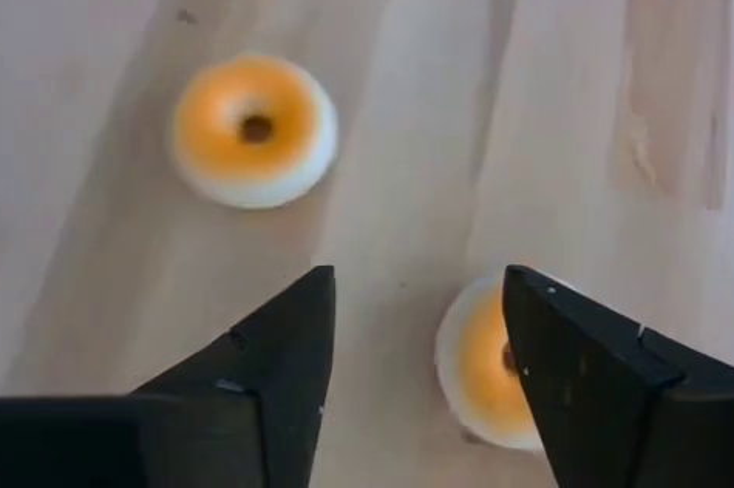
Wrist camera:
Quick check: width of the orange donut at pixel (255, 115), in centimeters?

4.7 cm or so.

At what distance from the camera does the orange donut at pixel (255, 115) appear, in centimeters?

Estimated at 14.8 cm.

